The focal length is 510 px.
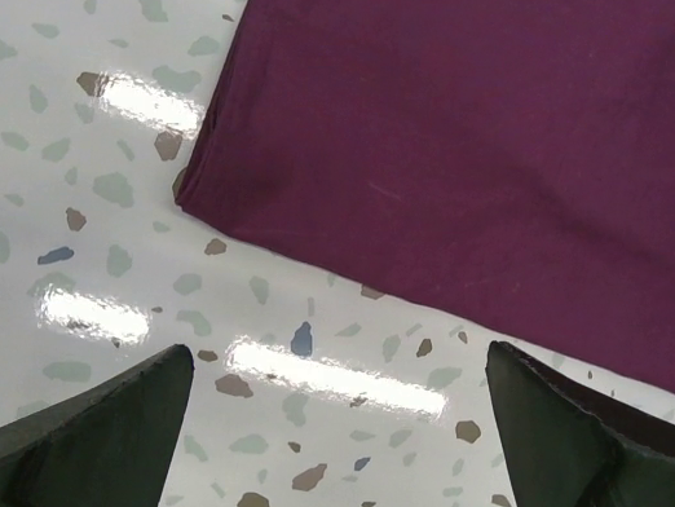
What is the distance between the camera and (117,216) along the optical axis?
0.254m

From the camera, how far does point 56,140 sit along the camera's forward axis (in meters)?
0.245

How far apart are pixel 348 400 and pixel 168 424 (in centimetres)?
17.2

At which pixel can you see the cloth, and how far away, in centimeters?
(526,146), 29.6 centimeters

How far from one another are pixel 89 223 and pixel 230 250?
2.67 inches

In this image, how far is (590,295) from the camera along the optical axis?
31.7 cm

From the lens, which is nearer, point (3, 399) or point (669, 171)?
point (3, 399)

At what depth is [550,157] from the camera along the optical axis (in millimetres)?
300

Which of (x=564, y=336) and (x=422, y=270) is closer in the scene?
(x=422, y=270)

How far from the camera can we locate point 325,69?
0.267m

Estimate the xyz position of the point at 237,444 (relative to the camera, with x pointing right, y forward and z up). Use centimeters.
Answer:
(-5.5, 27.8, -10.5)

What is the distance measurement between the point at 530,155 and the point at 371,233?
0.109 m

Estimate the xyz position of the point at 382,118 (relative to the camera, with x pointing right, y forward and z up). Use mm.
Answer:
(25, 276, 73)

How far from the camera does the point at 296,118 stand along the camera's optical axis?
0.872 feet

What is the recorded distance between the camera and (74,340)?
256 mm

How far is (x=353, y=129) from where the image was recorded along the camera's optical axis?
0.895 feet

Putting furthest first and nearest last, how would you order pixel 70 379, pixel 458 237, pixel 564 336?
pixel 564 336 → pixel 458 237 → pixel 70 379

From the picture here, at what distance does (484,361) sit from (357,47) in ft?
0.648
